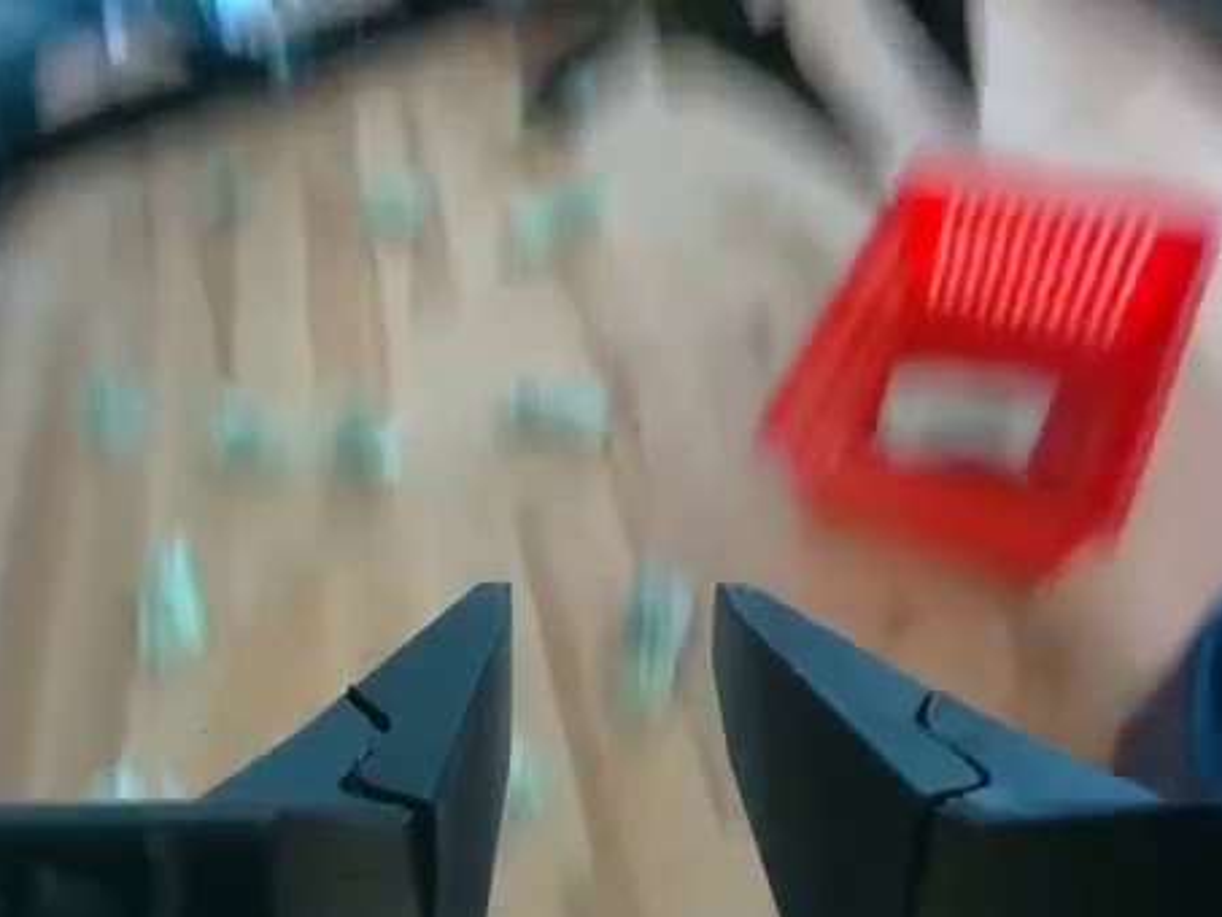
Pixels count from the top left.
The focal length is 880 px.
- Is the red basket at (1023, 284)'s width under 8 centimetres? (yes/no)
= no
